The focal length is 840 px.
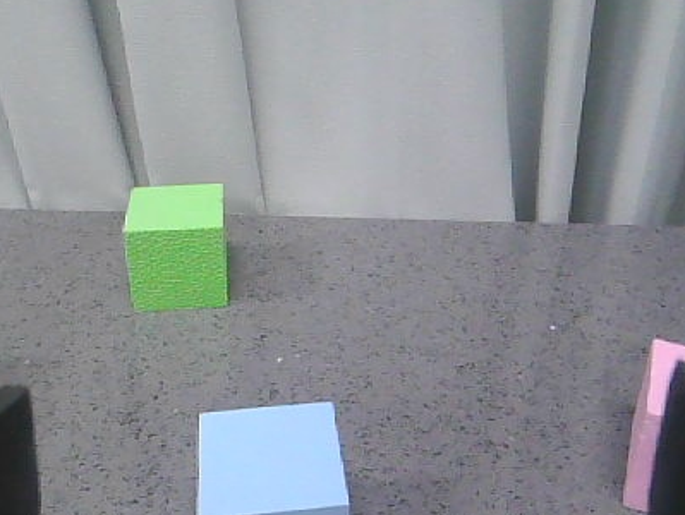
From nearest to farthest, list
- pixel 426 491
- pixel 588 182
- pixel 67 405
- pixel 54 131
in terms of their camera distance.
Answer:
pixel 426 491
pixel 67 405
pixel 54 131
pixel 588 182

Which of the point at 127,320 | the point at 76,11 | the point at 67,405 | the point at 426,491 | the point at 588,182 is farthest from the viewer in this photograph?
the point at 588,182

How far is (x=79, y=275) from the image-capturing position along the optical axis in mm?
587

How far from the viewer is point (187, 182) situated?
647 millimetres

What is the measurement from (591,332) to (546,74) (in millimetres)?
198

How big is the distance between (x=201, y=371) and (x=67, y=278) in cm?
14.6

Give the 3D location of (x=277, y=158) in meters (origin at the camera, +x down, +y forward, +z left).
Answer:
(-0.077, 0.656, 0.051)

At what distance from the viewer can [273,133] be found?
64.7cm

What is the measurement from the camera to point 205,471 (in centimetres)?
34.4

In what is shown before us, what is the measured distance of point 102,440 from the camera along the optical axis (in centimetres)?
44.8

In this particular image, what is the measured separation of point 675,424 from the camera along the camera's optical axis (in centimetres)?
9.1

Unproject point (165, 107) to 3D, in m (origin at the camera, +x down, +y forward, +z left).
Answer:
(-0.110, 0.613, 0.129)

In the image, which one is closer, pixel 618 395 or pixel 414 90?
pixel 618 395

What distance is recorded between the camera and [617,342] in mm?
525

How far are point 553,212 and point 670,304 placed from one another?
0.430ft

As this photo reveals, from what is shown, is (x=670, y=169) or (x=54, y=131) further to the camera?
(x=670, y=169)

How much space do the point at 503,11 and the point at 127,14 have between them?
26.2 cm

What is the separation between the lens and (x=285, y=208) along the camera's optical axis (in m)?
0.676

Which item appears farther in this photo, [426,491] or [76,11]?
[76,11]

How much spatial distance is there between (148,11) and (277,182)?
0.538 ft

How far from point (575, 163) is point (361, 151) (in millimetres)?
173

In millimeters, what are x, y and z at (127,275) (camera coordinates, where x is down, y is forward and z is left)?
(12, 588, 150)

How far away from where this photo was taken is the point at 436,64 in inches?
23.79
